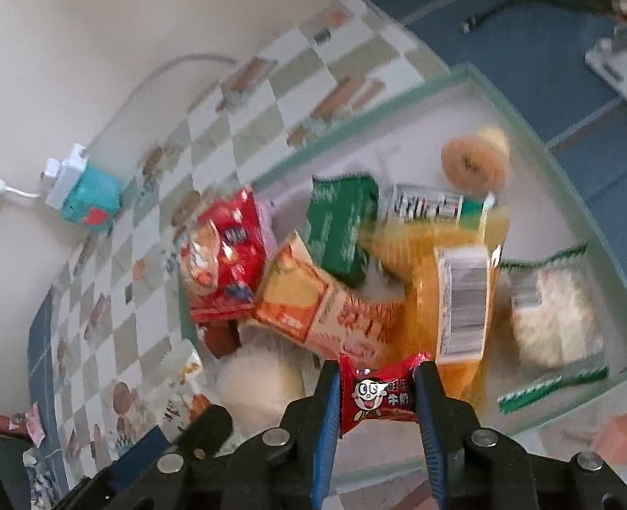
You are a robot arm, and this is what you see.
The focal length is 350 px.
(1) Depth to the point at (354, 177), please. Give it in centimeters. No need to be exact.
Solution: roughly 24 centimetres
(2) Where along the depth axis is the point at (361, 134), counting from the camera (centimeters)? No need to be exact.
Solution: roughly 26 centimetres
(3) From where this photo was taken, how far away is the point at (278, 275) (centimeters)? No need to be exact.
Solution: roughly 19 centimetres
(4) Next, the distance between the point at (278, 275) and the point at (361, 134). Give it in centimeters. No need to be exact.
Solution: roughly 14 centimetres
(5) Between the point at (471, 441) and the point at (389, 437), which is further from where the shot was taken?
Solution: the point at (389, 437)
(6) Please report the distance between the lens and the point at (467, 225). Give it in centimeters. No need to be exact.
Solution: roughly 15 centimetres
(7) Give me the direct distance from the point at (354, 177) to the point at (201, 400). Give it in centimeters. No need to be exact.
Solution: roughly 17 centimetres
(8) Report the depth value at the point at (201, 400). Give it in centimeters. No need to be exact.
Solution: roughly 17 centimetres
